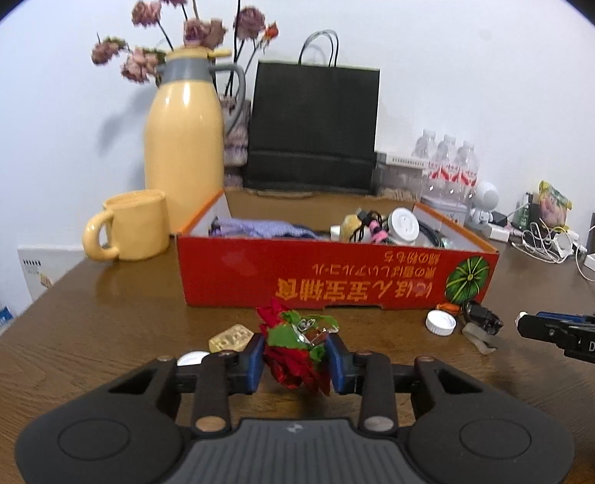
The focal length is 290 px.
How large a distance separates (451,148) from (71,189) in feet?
3.56

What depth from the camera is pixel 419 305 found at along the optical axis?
267 mm

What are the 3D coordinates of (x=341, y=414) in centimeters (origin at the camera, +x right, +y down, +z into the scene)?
(2.8, 10.5, 15.1)

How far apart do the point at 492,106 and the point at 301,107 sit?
0.56 m

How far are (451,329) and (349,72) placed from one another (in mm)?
503

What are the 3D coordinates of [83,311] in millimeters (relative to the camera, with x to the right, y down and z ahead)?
(-215, 63, 222)

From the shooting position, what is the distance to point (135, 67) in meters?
0.37

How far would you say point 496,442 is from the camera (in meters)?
0.04

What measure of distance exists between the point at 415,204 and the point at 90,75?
0.90 meters

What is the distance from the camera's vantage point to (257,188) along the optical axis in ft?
1.90

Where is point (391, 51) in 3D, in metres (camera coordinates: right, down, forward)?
(0.229, -0.480, 0.567)

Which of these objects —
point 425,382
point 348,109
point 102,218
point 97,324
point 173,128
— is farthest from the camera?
point 348,109

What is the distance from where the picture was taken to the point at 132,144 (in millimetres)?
636

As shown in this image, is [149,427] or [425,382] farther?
[425,382]

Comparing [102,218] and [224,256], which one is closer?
[224,256]

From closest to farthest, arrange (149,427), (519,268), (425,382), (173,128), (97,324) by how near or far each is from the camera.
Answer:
1. (149,427)
2. (425,382)
3. (97,324)
4. (173,128)
5. (519,268)

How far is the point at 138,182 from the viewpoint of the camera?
0.67 metres

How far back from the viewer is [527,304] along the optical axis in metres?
0.29

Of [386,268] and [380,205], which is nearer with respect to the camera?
[386,268]

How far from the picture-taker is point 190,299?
9.69 inches

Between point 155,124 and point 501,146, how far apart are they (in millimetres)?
850

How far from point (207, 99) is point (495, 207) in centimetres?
80.3

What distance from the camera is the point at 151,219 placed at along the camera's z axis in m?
0.34
